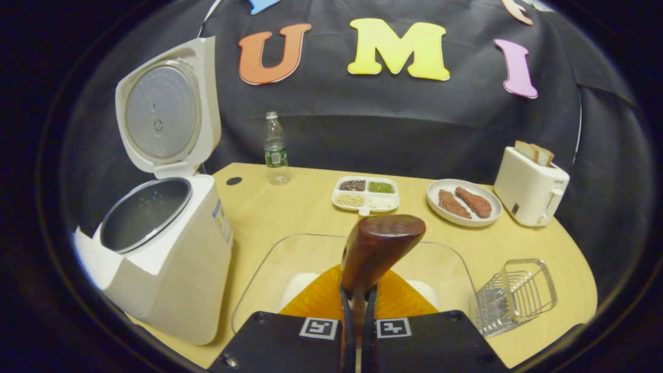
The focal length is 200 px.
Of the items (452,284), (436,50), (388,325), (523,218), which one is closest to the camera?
(388,325)

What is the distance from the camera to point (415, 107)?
21.96 inches

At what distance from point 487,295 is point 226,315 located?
0.350m

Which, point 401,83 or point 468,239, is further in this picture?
point 401,83

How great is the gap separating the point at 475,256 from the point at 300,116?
0.689m

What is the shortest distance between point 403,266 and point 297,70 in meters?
0.736

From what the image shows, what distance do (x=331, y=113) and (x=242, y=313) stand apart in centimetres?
65.7

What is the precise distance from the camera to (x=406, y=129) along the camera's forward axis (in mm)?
595

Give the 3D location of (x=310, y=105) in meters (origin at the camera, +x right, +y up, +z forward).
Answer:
(-0.082, 0.318, 0.639)

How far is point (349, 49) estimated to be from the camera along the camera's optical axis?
0.529m

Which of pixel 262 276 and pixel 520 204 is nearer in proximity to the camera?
pixel 262 276

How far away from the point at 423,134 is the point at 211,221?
637 millimetres

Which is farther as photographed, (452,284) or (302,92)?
(302,92)

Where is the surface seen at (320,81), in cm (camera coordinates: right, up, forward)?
(-5.1, 41.2, 59.7)

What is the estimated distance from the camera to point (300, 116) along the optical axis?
0.661m

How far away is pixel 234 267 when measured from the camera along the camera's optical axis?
0.916 ft

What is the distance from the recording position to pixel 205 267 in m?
0.184

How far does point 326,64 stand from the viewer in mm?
568

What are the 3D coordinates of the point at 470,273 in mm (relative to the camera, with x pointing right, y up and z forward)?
(218, -162, 230)

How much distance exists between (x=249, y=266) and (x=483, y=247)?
422mm

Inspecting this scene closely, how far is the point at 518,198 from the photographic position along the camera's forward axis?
30.8 cm

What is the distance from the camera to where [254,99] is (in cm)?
66.5

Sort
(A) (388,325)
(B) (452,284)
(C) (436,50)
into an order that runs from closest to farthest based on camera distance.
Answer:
(A) (388,325)
(B) (452,284)
(C) (436,50)
